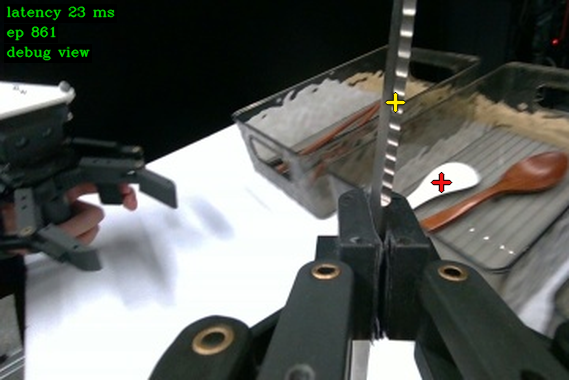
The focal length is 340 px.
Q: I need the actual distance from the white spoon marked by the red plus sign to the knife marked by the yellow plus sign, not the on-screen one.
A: It's about 10.5 in.
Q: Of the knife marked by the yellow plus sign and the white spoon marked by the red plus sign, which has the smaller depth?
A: The knife is closest.
